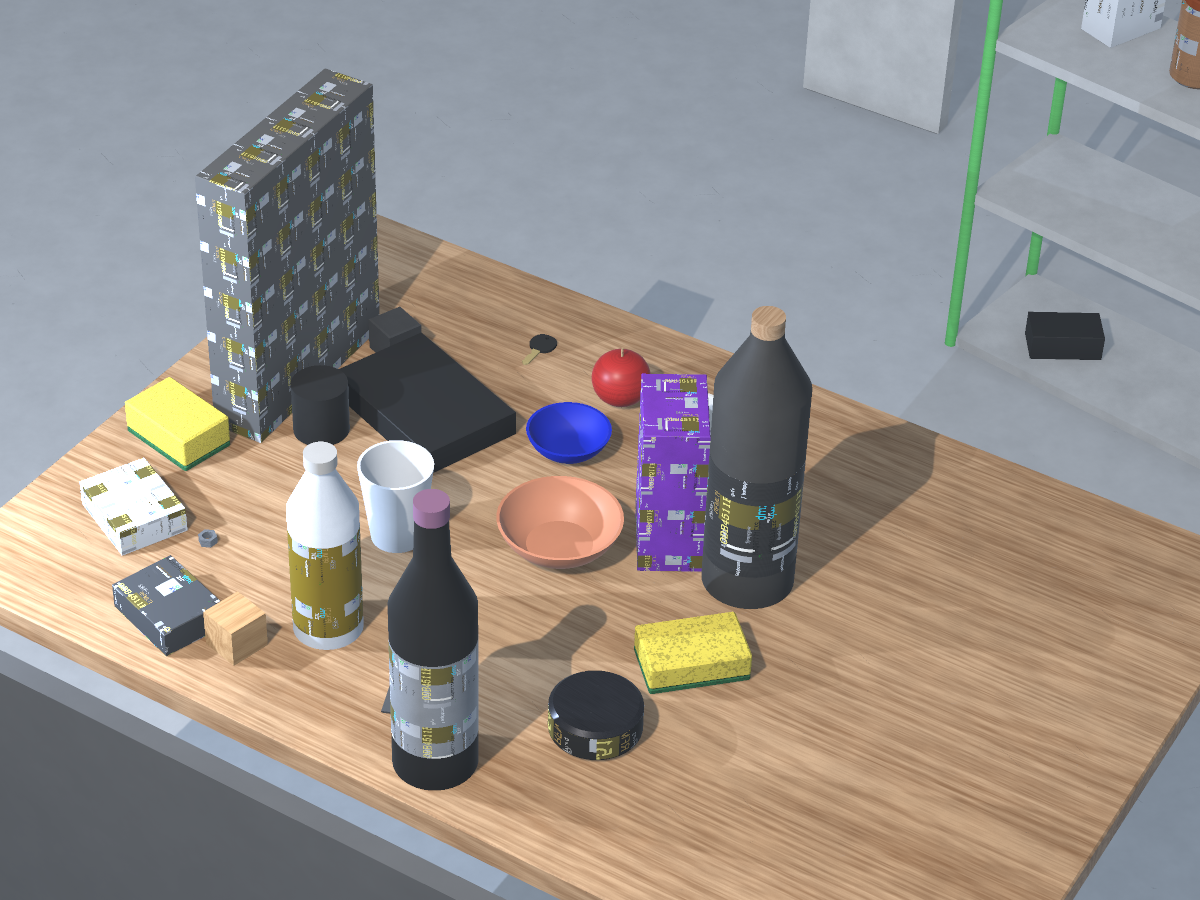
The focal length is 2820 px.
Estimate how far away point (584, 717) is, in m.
2.473
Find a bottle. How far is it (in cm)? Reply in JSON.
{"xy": [756, 468], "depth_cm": 252.6}
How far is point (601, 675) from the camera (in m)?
2.514
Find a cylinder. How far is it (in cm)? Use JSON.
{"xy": [320, 405], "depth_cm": 276.7}
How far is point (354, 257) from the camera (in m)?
2.847
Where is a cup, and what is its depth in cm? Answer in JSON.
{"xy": [393, 490], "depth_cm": 261.9}
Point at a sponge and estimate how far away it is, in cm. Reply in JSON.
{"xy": [692, 652], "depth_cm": 254.6}
